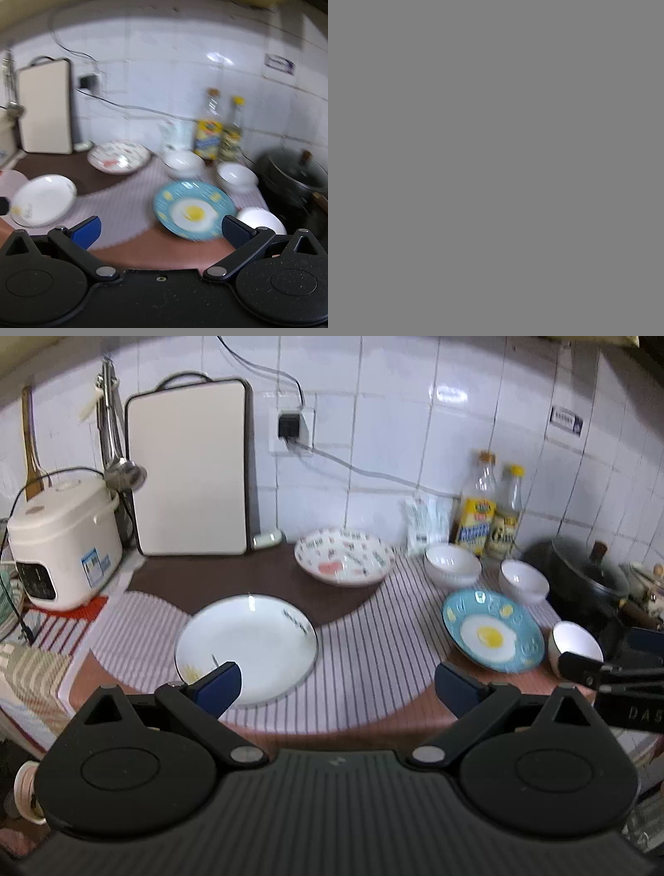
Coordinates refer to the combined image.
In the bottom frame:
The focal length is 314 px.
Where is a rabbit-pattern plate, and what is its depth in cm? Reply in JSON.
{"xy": [345, 557], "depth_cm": 64.0}
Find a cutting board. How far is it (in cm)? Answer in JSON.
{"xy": [189, 469], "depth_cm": 52.5}
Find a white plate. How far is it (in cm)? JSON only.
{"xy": [249, 646], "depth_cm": 44.1}
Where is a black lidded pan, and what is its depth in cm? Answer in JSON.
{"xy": [589, 581], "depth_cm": 48.6}
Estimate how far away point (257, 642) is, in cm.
44.7
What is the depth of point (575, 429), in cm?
51.3
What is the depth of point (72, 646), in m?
0.38
